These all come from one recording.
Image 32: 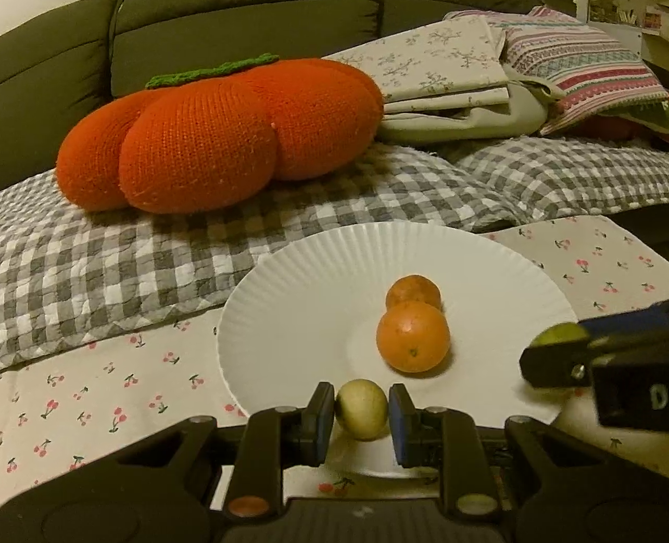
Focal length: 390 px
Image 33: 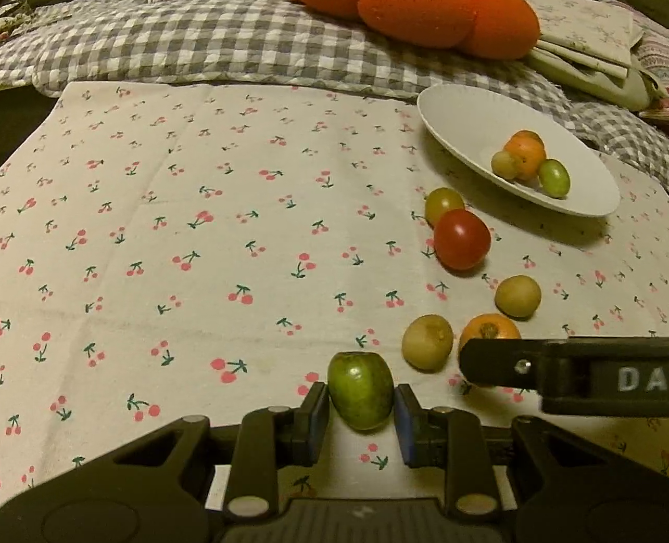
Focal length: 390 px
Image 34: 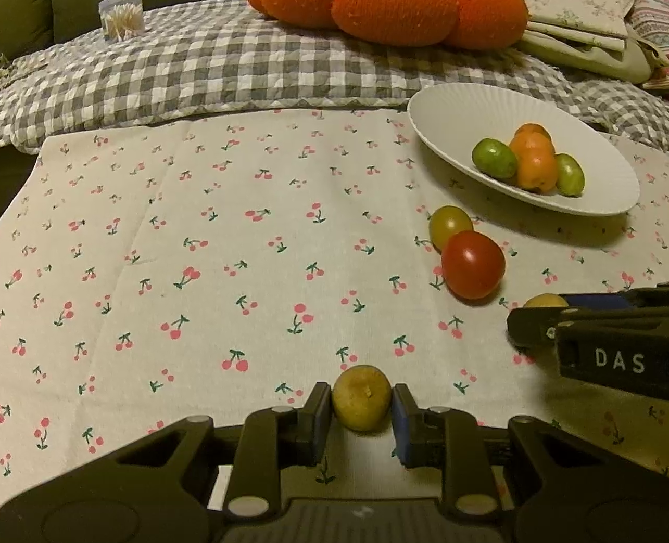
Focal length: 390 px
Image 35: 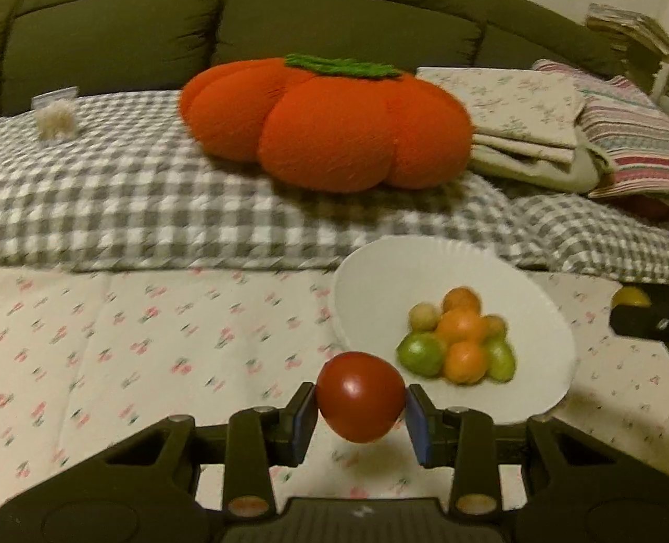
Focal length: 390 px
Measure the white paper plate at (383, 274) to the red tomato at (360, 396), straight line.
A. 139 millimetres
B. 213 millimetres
B.
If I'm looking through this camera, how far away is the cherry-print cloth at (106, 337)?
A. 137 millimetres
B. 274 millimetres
B.
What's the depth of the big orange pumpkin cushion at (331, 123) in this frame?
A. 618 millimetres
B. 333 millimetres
B.
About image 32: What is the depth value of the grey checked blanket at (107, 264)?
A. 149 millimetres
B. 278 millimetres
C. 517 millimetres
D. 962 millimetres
B.
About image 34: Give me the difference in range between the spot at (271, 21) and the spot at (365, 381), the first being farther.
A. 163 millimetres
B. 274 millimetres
B.
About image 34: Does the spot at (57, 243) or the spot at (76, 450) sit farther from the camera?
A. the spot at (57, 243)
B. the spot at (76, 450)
A.
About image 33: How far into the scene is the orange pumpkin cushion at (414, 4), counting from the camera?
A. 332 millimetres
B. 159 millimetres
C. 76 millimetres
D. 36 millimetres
A.
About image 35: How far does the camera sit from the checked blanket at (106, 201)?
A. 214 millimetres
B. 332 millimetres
B.
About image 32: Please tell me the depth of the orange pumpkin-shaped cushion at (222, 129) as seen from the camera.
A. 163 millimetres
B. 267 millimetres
B.
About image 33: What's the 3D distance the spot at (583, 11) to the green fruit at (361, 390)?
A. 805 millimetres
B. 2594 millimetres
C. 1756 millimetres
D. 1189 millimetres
A.
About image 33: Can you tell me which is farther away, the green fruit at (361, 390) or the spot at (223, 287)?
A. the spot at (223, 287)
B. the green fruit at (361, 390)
A.
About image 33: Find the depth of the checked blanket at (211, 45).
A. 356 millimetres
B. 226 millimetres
A.
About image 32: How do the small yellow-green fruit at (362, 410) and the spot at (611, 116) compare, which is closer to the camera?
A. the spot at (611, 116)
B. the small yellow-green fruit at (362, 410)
B.
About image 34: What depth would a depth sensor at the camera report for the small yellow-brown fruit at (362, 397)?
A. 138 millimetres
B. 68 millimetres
A.
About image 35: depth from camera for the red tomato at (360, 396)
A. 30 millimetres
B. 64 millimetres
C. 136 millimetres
C.
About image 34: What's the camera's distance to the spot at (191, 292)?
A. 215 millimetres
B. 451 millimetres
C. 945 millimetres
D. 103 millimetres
A.
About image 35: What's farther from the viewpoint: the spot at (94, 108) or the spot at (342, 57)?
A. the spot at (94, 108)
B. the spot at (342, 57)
B.
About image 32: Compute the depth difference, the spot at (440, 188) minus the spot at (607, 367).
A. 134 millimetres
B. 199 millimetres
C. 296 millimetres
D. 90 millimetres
C.
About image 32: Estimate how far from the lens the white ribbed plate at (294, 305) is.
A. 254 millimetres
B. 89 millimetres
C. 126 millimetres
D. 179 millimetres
A.
